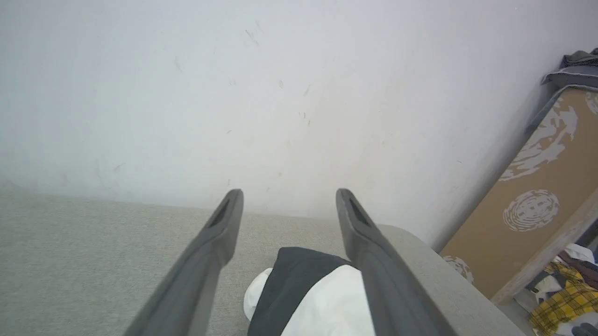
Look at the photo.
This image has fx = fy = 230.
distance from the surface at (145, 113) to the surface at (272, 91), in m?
~0.245 m.
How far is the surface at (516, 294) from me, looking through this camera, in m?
~1.055 m.
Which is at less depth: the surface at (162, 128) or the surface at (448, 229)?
The surface at (162, 128).
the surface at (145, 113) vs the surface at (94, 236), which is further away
The surface at (145, 113).
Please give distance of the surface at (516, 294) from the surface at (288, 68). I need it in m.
~1.494 m.
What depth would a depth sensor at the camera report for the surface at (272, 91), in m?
~0.475 m.
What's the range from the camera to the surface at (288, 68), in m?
~0.462 m.
